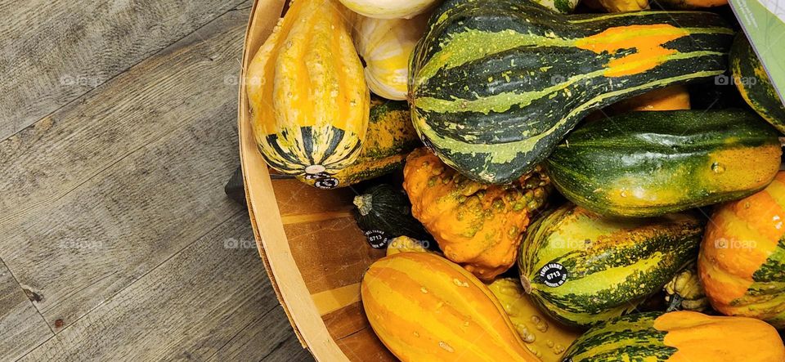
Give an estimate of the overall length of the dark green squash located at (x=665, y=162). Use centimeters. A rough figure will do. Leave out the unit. 14
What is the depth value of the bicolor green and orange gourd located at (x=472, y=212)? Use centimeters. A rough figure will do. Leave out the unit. 69
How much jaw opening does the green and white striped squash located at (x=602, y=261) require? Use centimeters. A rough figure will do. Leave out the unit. 7
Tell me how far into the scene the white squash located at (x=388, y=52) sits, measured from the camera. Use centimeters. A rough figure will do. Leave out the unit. 70
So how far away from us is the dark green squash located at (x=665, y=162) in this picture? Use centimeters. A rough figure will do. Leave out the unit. 63
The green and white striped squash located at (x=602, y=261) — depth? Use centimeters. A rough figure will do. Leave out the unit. 67
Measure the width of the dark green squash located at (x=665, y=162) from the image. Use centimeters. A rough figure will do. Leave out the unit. 6
